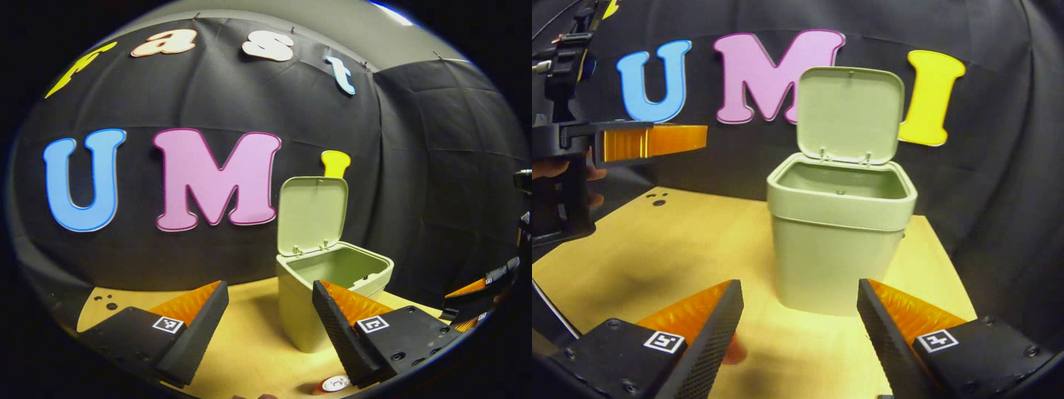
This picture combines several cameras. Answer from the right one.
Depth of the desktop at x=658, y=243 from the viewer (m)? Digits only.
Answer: 0.580
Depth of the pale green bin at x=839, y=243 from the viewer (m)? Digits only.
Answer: 0.308
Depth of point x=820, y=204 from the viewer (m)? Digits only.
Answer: 0.285
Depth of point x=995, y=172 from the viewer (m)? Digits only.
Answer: 0.547
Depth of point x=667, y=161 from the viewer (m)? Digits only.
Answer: 0.779
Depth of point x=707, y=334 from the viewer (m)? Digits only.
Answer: 0.080
